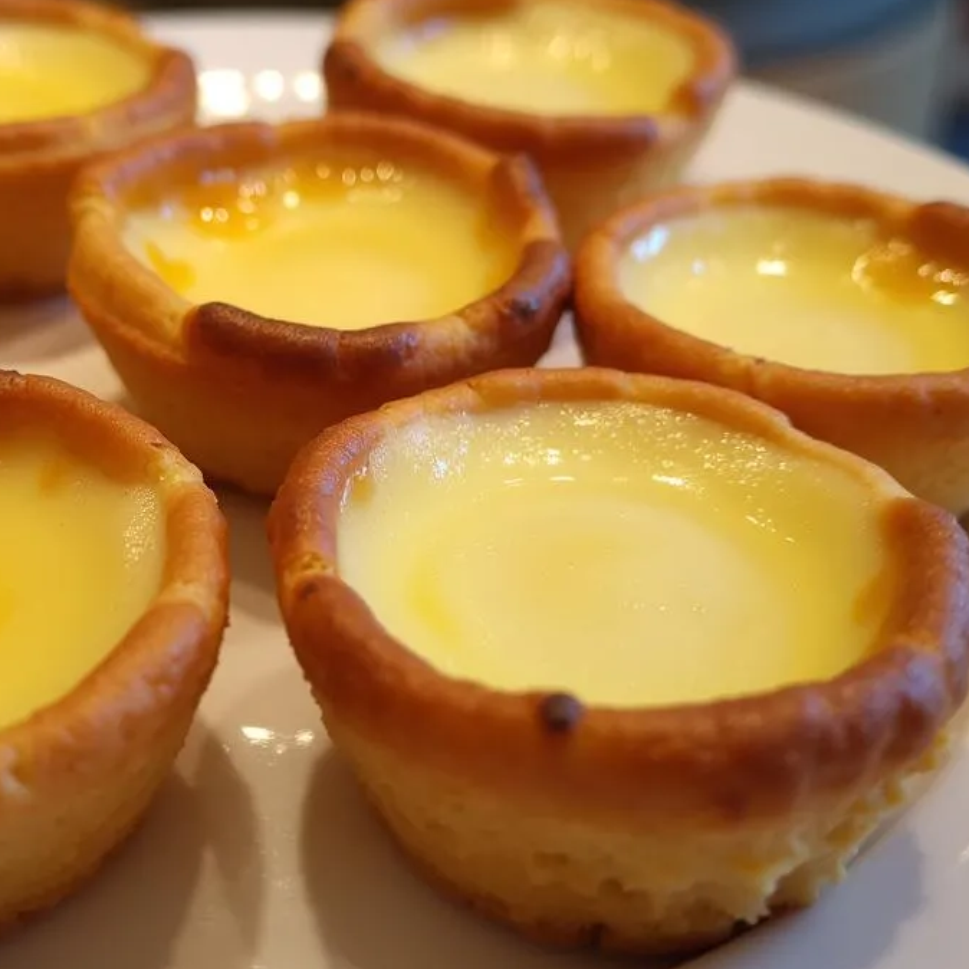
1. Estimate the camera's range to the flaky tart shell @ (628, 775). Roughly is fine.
Approximately 24 cm.
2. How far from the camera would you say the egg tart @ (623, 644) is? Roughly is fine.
About 26 cm from the camera.
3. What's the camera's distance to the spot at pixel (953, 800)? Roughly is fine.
Estimated at 27 cm.
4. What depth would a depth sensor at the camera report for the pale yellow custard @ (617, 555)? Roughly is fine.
It's roughly 27 cm from the lens.
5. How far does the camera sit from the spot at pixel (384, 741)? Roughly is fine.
25 cm.
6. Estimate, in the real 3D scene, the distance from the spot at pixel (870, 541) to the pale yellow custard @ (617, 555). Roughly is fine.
I get 3 cm.
